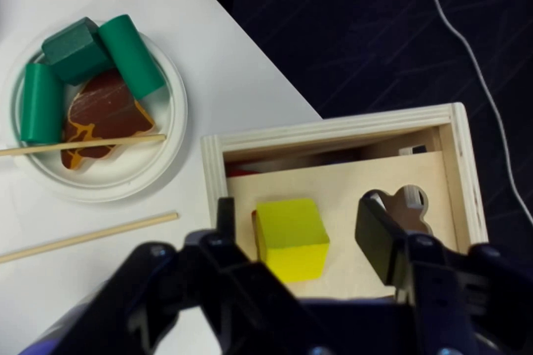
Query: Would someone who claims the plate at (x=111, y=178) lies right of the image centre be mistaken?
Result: Yes
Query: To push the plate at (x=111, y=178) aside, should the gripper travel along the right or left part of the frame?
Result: Left
